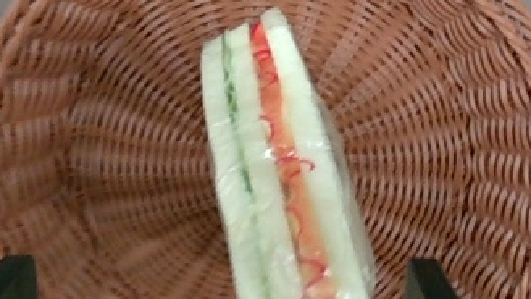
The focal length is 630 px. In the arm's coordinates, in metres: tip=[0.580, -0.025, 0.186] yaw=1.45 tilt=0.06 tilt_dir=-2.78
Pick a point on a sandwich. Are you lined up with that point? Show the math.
Sandwich: at (276, 172)
Spot straight below the gripper: (247, 169)
Error right in the image ≈ 0.012 m
Error up in the image ≈ -0.001 m
Image right, in the arm's axes = (cos(yaw), sin(yaw)) = (cos(1.45), sin(1.45)) = (0.121, 0.993)
Image up, in the arm's axes = (-sin(yaw), cos(yaw)) = (-0.993, 0.121)
Move = error right · image right + error up · image up = 0.012 · (0.121, 0.993) + (-0.001) · (-0.993, 0.121) = (0.002, 0.012) m
Target = tip + move = (0.580, -0.025) + (0.002, 0.012) = (0.582, -0.013) m
Distance to move = √(0.002² + 0.012²) = 0.012 m
Lined up (within 0.02 m)? 0.012 < 0.02, so yes
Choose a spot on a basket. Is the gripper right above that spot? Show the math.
Basket: at (430, 42)
Spot straight below the gripper: (247, 169)
Error right in the image ≈ 0.092 m
Error up in the image ≈ 0.045 m
Image right, in the arm's axes = (cos(yaw), sin(yaw)) = (cos(1.45), sin(1.45)) = (0.121, 0.993)
Image up, in the arm's axes = (-sin(yaw), cos(yaw)) = (-0.993, 0.121)
Move = error right · image right + error up · image up = 0.092 · (0.121, 0.993) + 0.045 · (-0.993, 0.121) = (-0.034, 0.097) m
Target = tip + move = (0.580, -0.025) + (-0.034, 0.097) = (0.546, 0.072) m
Distance to move = √((-0.034)² + 0.097²) = 0.103 m
Lined up (within 0.02 m)? 0.103 ≥ 0.02, so no
